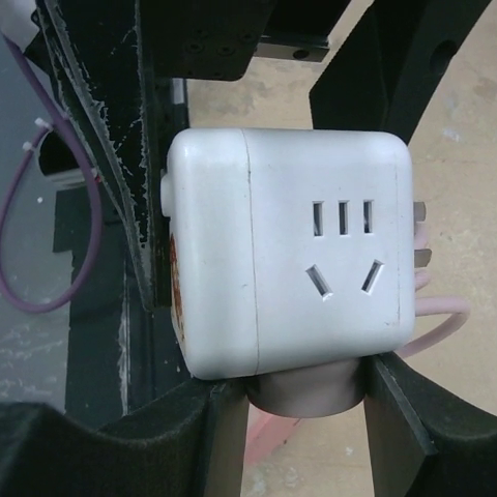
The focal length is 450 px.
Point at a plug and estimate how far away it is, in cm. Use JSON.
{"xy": [287, 202], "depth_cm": 10.0}
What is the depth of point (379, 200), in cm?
10.8
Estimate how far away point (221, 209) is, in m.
0.095
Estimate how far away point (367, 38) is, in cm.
13.1
